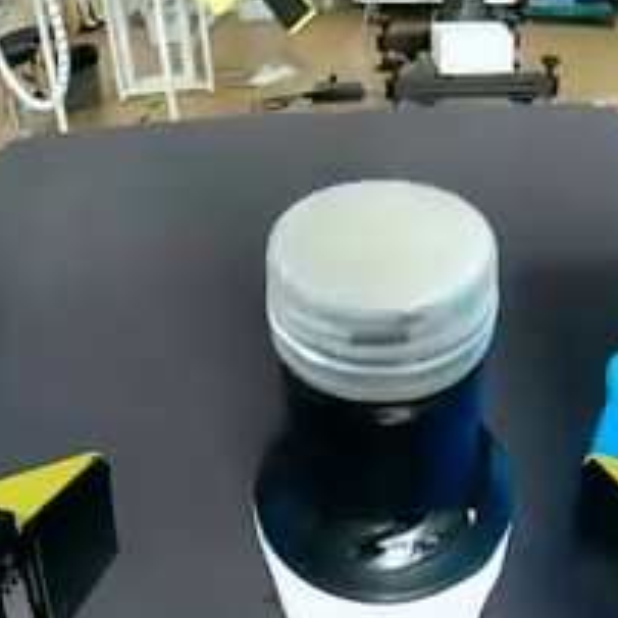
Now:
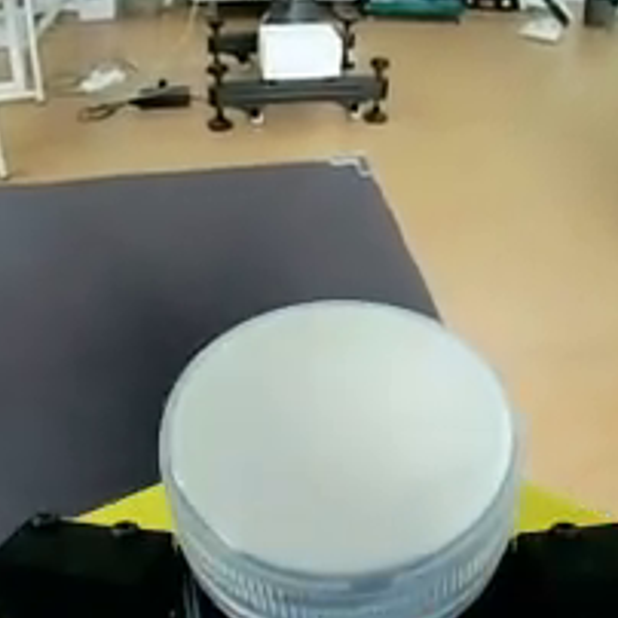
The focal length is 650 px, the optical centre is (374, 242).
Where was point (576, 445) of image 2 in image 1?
out of view
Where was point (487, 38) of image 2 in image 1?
out of view
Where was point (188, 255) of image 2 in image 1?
[496, 167]
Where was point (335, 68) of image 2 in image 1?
[507, 65]
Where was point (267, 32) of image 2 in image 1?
[441, 29]
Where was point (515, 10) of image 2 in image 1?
out of view
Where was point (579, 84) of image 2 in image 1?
out of view
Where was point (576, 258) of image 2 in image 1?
out of view
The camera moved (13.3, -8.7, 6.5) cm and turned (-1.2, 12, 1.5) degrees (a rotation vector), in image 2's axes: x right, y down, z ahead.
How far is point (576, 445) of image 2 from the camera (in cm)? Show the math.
In image 1: out of view, so can't triangulate
Depth ≈ 130.9 cm
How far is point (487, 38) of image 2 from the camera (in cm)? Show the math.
In image 1: out of view, so can't triangulate
Depth ≈ 354.4 cm
